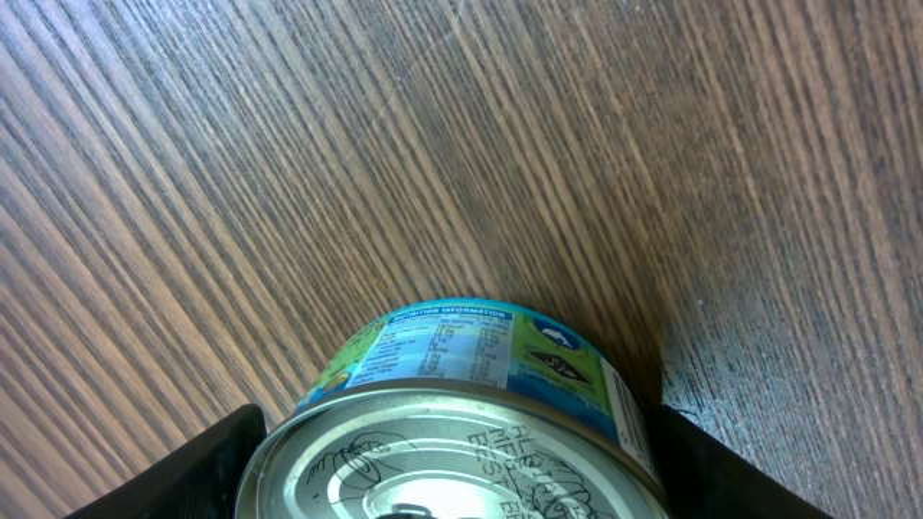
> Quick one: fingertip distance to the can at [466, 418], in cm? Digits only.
2.8
